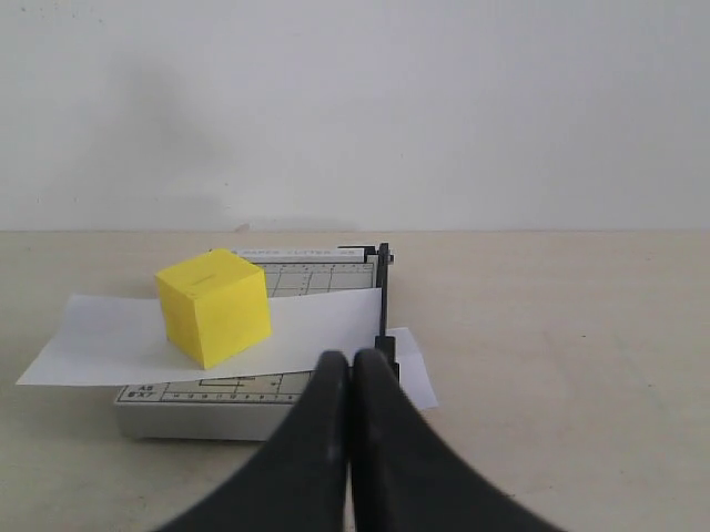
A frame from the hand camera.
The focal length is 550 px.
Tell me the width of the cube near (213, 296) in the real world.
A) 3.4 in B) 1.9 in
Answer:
A) 3.4 in
